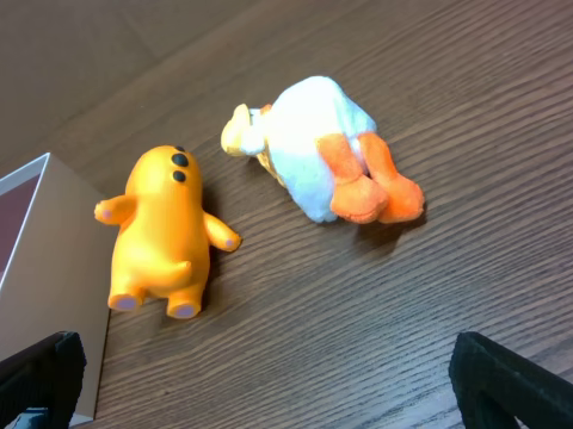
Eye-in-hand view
> What's the left/right, up/down, in/out move that gets the jaws onto the white soft toy at (x=314, y=142) in centimeters?
3.0 cm right, 1.5 cm up and 15.1 cm forward
> The orange animal toy at (x=167, y=230) — left of the gripper or not? True or false?
true
> How far should the end effector advance along its axis to be level with the orange animal toy at (x=167, y=230) in centimeters?
around 15.6 cm
